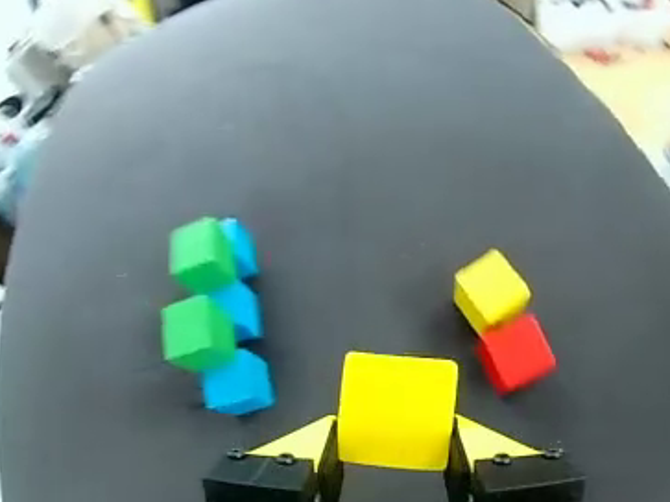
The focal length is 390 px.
The yellow cube at 397,403 is approximately thirty-two millimetres in width.
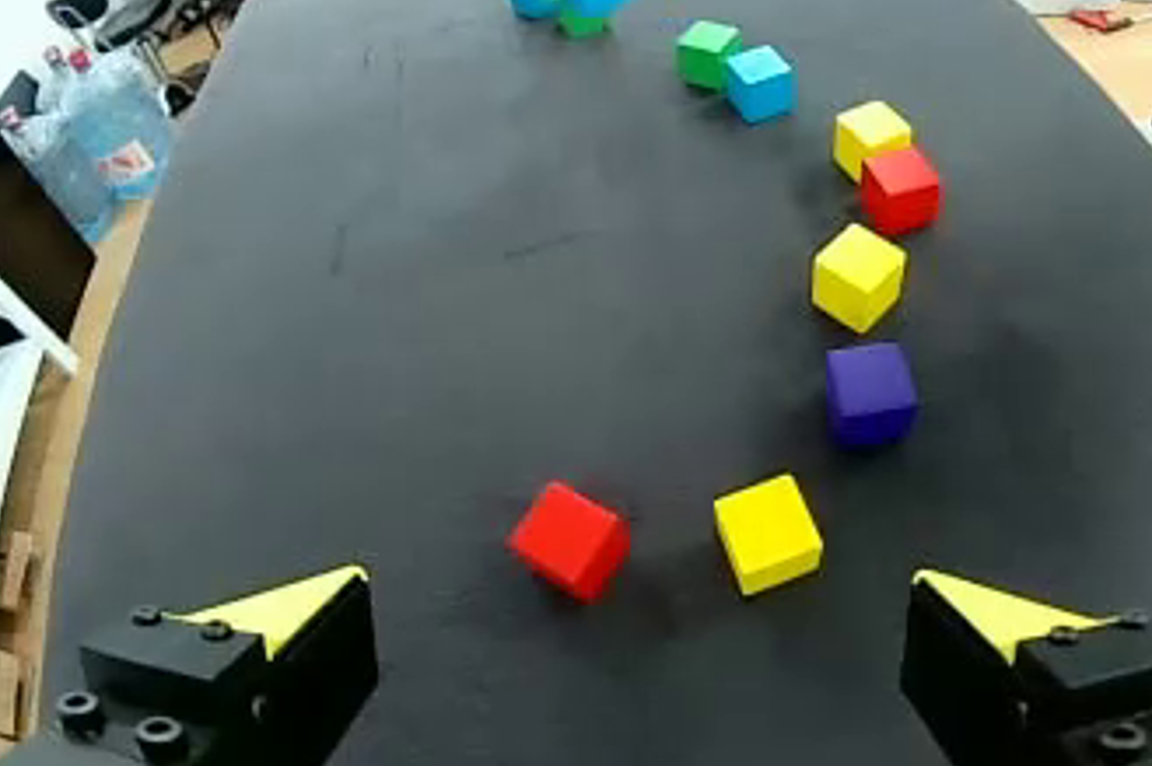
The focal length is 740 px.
The red cube at 568,540 is approximately thirty-seven millimetres in width.
